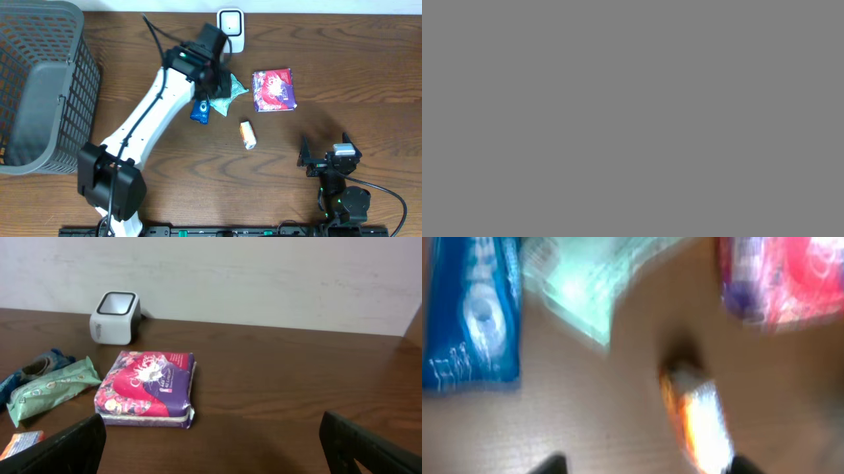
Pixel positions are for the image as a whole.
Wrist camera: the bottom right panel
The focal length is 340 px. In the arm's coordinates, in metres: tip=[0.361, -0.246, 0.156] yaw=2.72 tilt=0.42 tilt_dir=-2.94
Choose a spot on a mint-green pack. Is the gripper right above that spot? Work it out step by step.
Mint-green pack: pixel (611, 241)
Spot straight below the gripper: (565, 352)
Offset right in the image ~ 0.025 m
Offset up in the image ~ 0.075 m
Image right, in the arm's axes = (cos(yaw), sin(yaw)) = (cos(2.72), sin(2.72)) = (-0.912, 0.409)
Image up, in the arm's axes = (-sin(yaw), cos(yaw)) = (-0.409, -0.912)
Move = offset right * image right + offset up * image up = 0.025 * (-0.912, 0.409) + 0.075 * (-0.409, -0.912) = (-0.053, -0.058) m
New position = tip + move = (0.361, -0.246) + (-0.053, -0.058) = (0.308, -0.304) m
Distance to move = sqrt((-0.053)**2 + (-0.058)**2) = 0.079 m
Lined up (within 0.02 m)? 0.079 >= 0.02, so no
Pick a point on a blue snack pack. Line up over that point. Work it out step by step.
Blue snack pack: pixel (473, 279)
Spot straight below the gripper: (565, 352)
Offset right in the image ~ -0.054 m
Offset up in the image ~ 0.052 m
Image right, in the arm's axes = (cos(yaw), sin(yaw)) = (cos(2.72), sin(2.72)) = (-0.912, 0.409)
Image up, in the arm's axes = (-sin(yaw), cos(yaw)) = (-0.409, -0.912)
Move = offset right * image right + offset up * image up = -0.054 * (-0.912, 0.409) + 0.052 * (-0.409, -0.912) = (0.028, -0.070) m
New position = tip + move = (0.361, -0.246) + (0.028, -0.070) = (0.389, -0.316) m
Distance to move = sqrt(0.028**2 + (-0.070)**2) = 0.075 m
Already lined up (within 0.02 m)? 0.075 >= 0.02, so no
